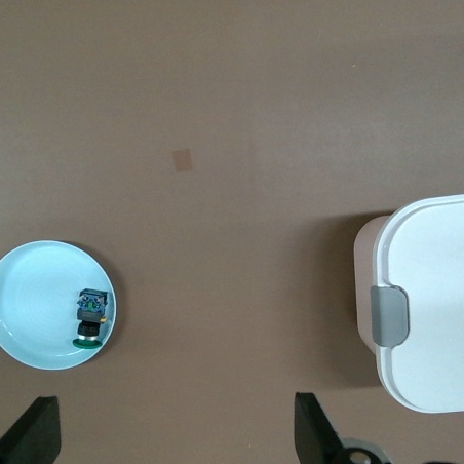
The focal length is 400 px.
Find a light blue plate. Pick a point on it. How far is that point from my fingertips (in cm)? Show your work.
Where the fingertips would meet: pixel (179, 401), depth ≈ 16.4 cm
Light blue plate: pixel (35, 282), depth ≈ 56.4 cm
Ahead = object depth − fingertip depth = 56.4 − 16.4 = 40.0 cm
Right of the fingertips ≈ -23.0 cm
Down from the fingertips ≈ -1.7 cm
Straight-line distance = √(ahead² + right² + down²) = √(40.0² + (-23.0)² + (-1.7)²) = 46.2 cm
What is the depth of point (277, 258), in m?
0.565
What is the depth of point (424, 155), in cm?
54.9
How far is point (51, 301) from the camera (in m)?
0.568
